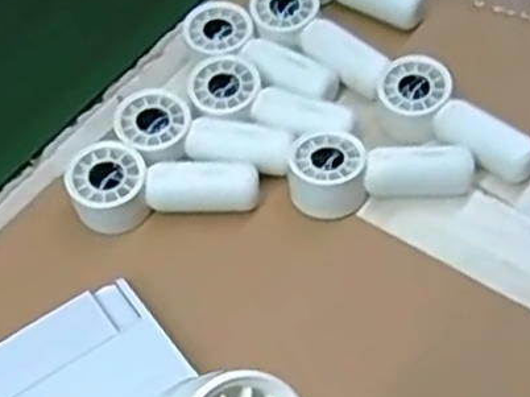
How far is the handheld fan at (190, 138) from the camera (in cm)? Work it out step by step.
Edges: (115, 111), (286, 172)
Actual size ≈ 11.4 cm
Apparent size = sqrt((286 - 115)^2 + (172 - 111)^2) = 182 px
Focal length ≈ 840 px
Distance = focal length * actual size / apparent size = 840 * 11.4 / 182 = 52.6 cm
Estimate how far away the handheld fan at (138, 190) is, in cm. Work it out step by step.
Edges: (69, 200), (254, 168)
Actual size ≈ 11.5 cm
Apparent size = sqrt((254 - 69)^2 + (200 - 168)^2) = 188 px
Distance = focal length * actual size / apparent size = 840 * 11.5 / 188 = 51.4 cm
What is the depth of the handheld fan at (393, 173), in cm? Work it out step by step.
Edges: (287, 179), (475, 168)
Actual size ≈ 11.5 cm
Apparent size = sqrt((475 - 287)^2 + (179 - 168)^2) = 188 px
Distance = focal length * actual size / apparent size = 840 * 11.5 / 188 = 51.4 cm
